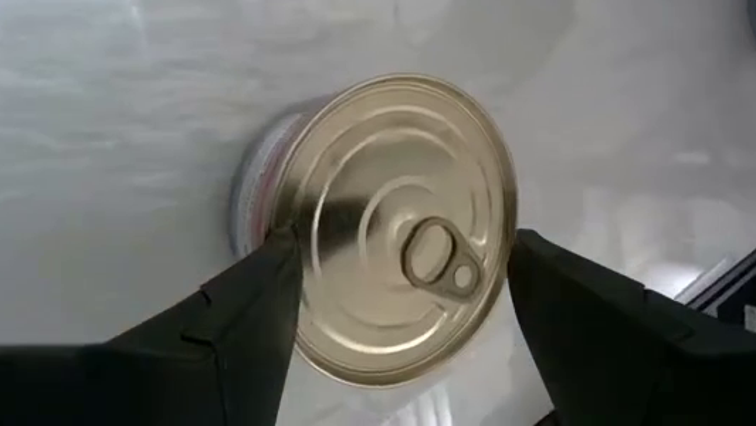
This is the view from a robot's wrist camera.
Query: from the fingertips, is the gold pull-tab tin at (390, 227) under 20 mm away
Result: yes
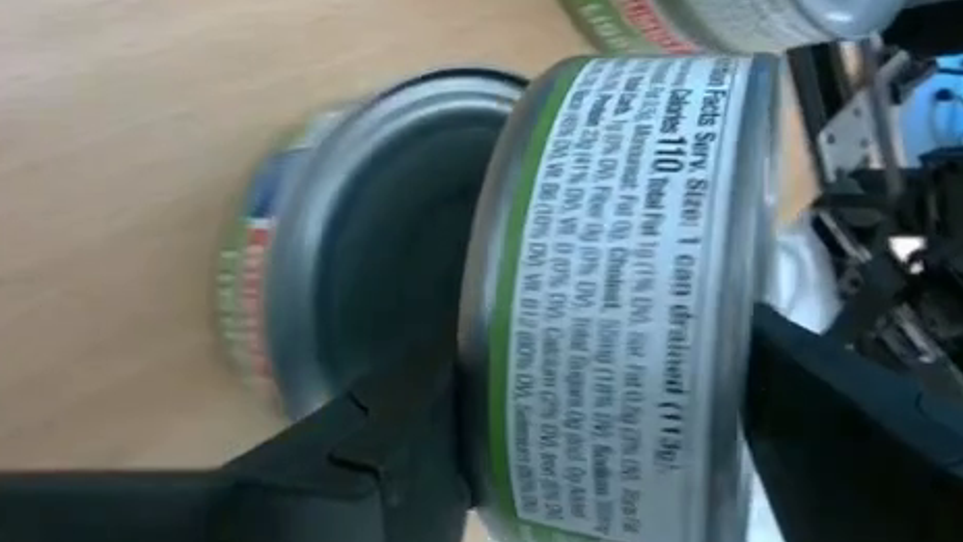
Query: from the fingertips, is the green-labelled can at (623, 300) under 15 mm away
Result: no
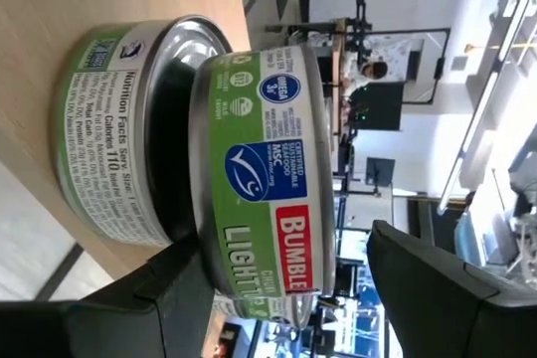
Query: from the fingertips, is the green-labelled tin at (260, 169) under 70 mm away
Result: yes
